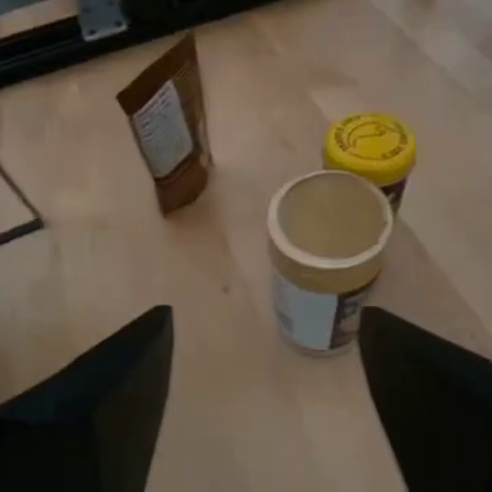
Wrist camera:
Quick check: width of the white-lidded jar seen at (x=331, y=216)? Measure in m.
Answer: 0.051
Pick the nearer of the yellow-lidded jar seen at (x=371, y=141) and the brown pouch.
Answer: yellow-lidded jar
depth from camera for the white-lidded jar seen at (x=331, y=216)
Measure in m.
Answer: 0.220
